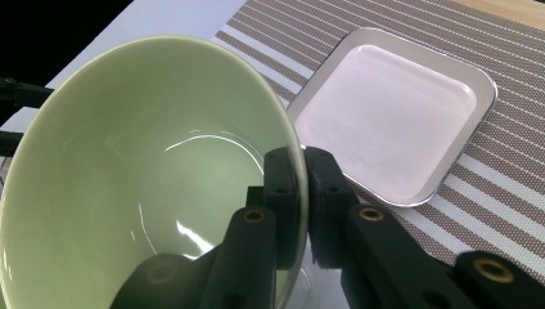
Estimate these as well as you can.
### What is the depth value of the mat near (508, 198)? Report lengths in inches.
8.9 inches

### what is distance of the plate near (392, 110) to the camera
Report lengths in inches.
10.8 inches

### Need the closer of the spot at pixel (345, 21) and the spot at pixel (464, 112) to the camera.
the spot at pixel (464, 112)

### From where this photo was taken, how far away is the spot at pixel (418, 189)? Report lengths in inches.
9.5 inches

